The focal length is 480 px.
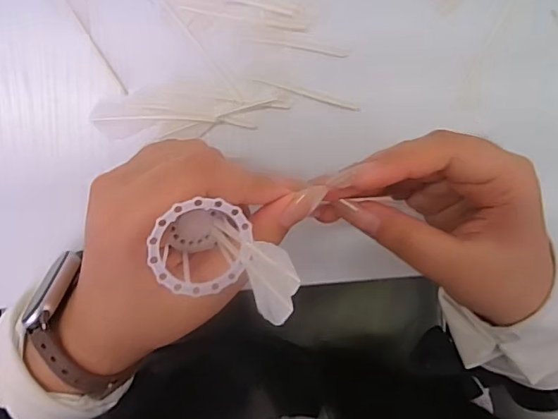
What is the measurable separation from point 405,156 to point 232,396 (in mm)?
247

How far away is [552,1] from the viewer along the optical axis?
284 millimetres

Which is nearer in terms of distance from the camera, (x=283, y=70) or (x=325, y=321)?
(x=283, y=70)

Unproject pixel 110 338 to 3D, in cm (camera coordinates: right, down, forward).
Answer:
(-7.7, 6.0, 22.0)

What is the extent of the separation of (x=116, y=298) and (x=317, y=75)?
16.2cm

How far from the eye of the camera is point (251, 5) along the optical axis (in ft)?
0.865

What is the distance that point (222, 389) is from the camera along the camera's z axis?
0.369 m

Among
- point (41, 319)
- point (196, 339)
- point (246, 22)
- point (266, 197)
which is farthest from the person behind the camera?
point (196, 339)

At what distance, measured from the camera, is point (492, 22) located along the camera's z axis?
0.279 metres

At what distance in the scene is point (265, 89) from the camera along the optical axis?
268mm

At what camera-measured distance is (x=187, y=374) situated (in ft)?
1.247

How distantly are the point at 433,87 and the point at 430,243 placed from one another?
109mm

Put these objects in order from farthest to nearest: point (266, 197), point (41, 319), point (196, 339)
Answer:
1. point (196, 339)
2. point (41, 319)
3. point (266, 197)

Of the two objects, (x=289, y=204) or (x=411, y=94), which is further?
(x=411, y=94)

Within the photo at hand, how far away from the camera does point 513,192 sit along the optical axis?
211 millimetres

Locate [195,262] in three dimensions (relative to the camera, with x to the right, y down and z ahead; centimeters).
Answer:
(-3.6, 2.3, 20.8)

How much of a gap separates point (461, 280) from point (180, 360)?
10.31 inches

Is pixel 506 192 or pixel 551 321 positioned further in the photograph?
pixel 551 321

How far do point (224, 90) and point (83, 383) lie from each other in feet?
0.551

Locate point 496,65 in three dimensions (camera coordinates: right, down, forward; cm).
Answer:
(12.8, -8.5, 28.0)

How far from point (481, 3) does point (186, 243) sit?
0.220 m

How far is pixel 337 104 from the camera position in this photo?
27.3 centimetres

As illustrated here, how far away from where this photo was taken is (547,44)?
0.284 metres
